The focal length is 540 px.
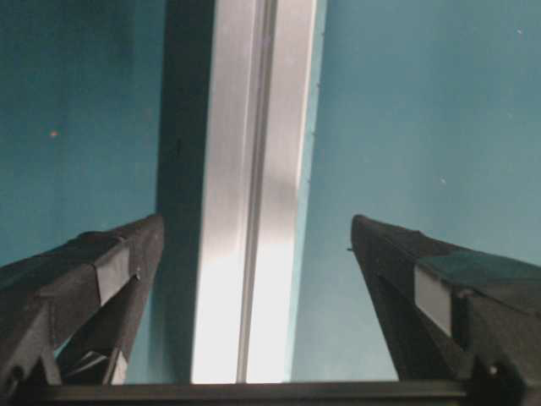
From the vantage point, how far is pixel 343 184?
221mm

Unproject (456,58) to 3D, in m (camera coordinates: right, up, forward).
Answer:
(0.078, 0.057, 0.215)

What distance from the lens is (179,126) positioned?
0.213 meters

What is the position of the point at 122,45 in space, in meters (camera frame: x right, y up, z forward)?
(-0.054, 0.060, 0.209)

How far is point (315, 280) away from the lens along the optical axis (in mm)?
229

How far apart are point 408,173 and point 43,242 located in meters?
0.152

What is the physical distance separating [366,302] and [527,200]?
8.0 cm

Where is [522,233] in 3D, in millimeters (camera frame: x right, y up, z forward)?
(111, -14, 228)

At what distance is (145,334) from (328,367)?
8.1 centimetres

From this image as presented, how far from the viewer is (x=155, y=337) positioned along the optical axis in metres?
0.228

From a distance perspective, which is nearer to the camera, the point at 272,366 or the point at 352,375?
the point at 272,366

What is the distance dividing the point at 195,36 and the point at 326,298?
0.120 meters

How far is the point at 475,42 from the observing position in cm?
21.5

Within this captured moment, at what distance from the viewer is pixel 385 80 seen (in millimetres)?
215

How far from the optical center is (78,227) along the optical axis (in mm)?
219

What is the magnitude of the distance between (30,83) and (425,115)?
0.158 metres

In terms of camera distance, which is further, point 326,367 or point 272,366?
point 326,367

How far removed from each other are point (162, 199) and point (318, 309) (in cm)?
8.1

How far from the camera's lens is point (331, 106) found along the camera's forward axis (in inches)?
8.52

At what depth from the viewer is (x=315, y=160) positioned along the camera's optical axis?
22.0cm
